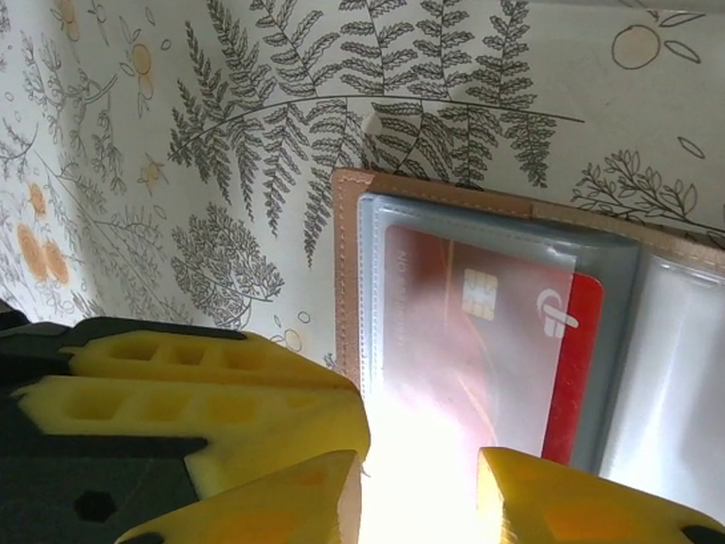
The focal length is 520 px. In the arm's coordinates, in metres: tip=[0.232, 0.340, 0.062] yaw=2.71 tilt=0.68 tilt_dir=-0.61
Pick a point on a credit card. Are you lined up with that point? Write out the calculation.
Credit card: at (483, 343)
Going straight down, the gripper lands at: (512, 392)
Error right in the picture ≈ -0.008 m
Error up in the picture ≈ 0.011 m
Picture right, in the arm's axes = (cos(yaw), sin(yaw)) = (cos(2.71), sin(2.71)) = (-0.908, 0.418)
Picture up, in the arm's axes = (-sin(yaw), cos(yaw)) = (-0.418, -0.908)
Move = error right × picture right + error up × picture up = -0.008 × (-0.908, 0.418) + 0.011 × (-0.418, -0.908) = (0.003, -0.013) m
Target = tip + move = (0.232, 0.340) + (0.003, -0.013) = (0.235, 0.327) m
Length of the move = √(0.003² + (-0.013)²) = 0.013 m
Lined up (within 0.02 m)? 0.013 < 0.02, so yes
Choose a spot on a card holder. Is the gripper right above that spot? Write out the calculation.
Card holder: at (346, 262)
Going straight down, the gripper lands at: (512, 392)
Error right in the picture ≈ -0.058 m
Error up in the picture ≈ 0.019 m
Picture right, in the arm's axes = (cos(yaw), sin(yaw)) = (cos(2.71), sin(2.71)) = (-0.908, 0.418)
Picture up, in the arm's axes = (-sin(yaw), cos(yaw)) = (-0.418, -0.908)
Move = error right × picture right + error up × picture up = -0.058 × (-0.908, 0.418) + 0.019 × (-0.418, -0.908) = (0.045, -0.041) m
Target = tip + move = (0.232, 0.340) + (0.045, -0.041) = (0.277, 0.299) m
Length of the move = √(0.045² + (-0.041)²) = 0.061 m
Lined up (within 0.02 m)? 0.061 ≥ 0.02, so no
